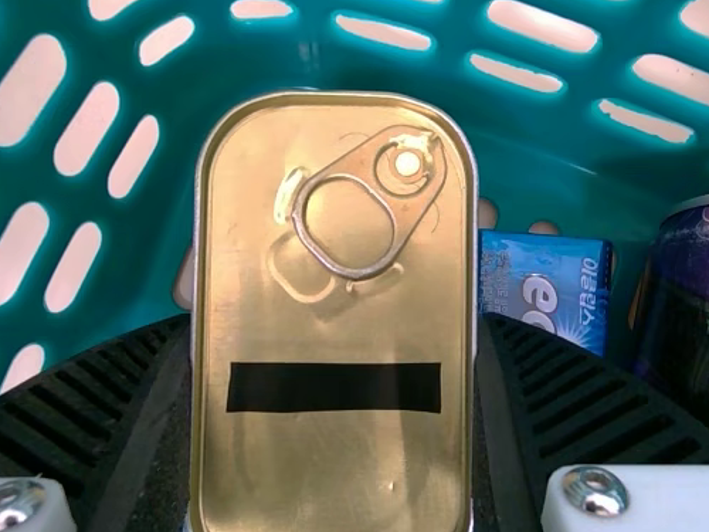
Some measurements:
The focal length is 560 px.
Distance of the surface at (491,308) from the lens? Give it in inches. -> around 5.4 inches
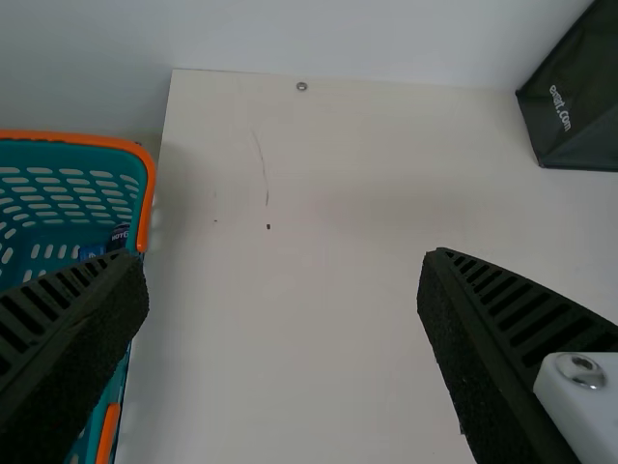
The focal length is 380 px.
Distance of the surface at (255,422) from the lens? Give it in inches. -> around 13.4 inches
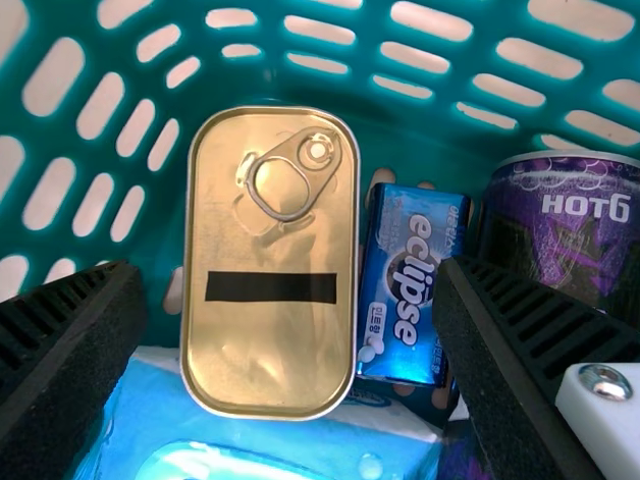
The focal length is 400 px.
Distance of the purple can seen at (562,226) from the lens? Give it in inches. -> around 5.0 inches
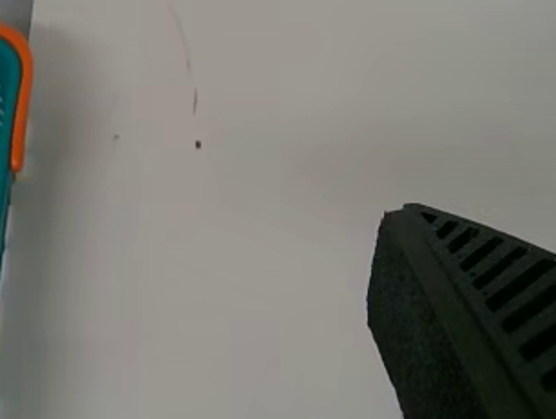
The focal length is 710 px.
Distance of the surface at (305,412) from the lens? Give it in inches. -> around 17.2 inches
